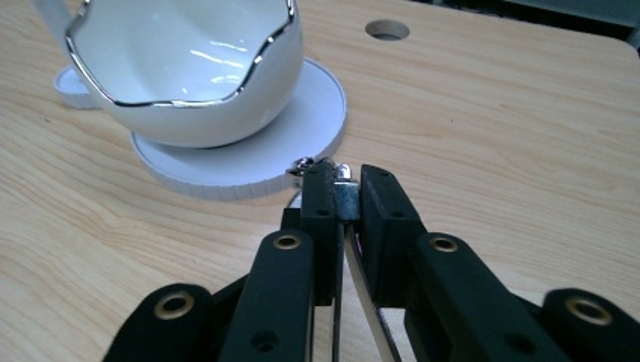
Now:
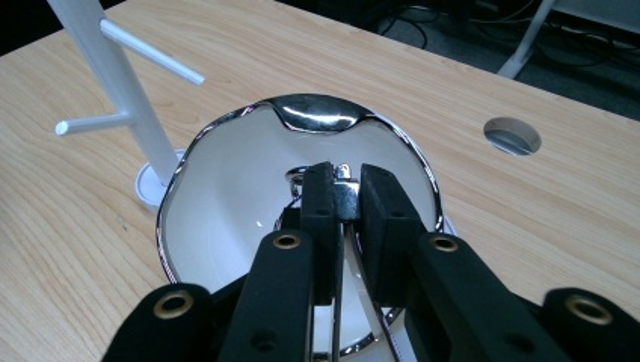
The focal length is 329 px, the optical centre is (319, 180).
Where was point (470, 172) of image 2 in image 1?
[353, 54]
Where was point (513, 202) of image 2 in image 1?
[387, 67]
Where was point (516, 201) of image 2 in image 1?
[390, 66]
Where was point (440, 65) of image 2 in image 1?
out of view
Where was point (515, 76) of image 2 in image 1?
hidden
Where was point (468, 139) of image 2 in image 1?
[351, 34]
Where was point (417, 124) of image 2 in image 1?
[310, 29]
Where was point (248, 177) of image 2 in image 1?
[154, 38]
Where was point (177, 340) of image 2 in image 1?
on the gripper
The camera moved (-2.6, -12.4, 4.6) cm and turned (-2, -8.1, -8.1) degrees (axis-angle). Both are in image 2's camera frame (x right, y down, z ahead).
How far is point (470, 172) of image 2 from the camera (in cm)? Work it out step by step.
In image 1: (353, 54)
Lens distortion: small
Corrected for the turn = (353, 54) rotated by (2, 8.1, 8.1) degrees = (421, 46)
Shift in y = 46 - 172 = -126 px
Pixels from centre = 46 - 180 = -134 px
Depth = (focal length × move down - pixels from centre × move ahead) / shift = (329 × (-12.4) - (-134) × 4.6) / (-126) = (-4079.6 - (-616.4)) / (-126) = -3463.2 / (-126) = 27.5 cm
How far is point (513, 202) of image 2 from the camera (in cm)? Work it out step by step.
In image 1: (387, 67)
Lens distortion: small
Corrected for the turn = (387, 67) rotated by (2, 8.1, 8.1) degrees = (456, 63)
Shift in y = 63 - 202 = -139 px
Pixels from centre = 63 - 180 = -117 px
Depth = (focal length × move down - pixels from centre × move ahead) / shift = (329 × (-12.4) - (-117) × 4.6) / (-139) = (-4079.6 - (-538.2)) / (-139) = -3541.4 / (-139) = 25.5 cm
